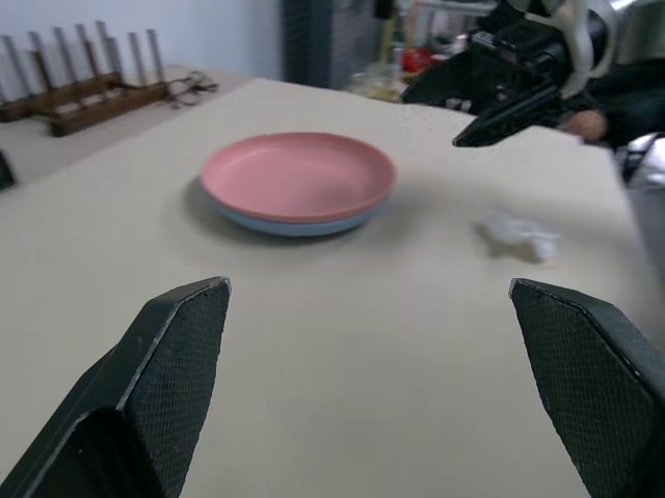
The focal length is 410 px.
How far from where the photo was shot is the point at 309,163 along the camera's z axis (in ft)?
1.486

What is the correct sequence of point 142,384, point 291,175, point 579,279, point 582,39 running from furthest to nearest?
1. point 291,175
2. point 579,279
3. point 582,39
4. point 142,384

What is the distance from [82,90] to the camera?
594mm

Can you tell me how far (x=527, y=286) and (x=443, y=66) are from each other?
280 millimetres

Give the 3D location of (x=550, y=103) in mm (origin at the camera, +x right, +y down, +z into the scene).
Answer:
(148, -103, 279)

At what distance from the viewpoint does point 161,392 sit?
0.066m

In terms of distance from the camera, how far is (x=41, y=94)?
1.842ft

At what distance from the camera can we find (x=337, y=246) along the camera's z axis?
0.343 meters

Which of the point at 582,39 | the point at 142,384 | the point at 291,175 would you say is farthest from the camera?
the point at 291,175

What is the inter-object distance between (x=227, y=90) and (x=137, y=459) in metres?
0.708

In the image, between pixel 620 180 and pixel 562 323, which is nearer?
pixel 562 323

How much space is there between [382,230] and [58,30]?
0.554 meters

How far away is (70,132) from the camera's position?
508mm

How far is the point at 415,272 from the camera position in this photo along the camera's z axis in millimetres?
323

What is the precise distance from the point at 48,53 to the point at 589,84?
674 millimetres

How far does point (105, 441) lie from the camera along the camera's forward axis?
0.057m

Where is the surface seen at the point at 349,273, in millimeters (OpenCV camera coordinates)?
(12, 15, 316)

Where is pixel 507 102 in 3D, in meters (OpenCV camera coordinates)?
(0.118, -0.103, 0.278)

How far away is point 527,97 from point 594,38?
58 millimetres

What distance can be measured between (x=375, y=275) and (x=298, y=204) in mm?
110

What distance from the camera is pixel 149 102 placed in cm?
61.1

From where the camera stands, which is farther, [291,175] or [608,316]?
[291,175]

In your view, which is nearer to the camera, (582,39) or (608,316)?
(608,316)
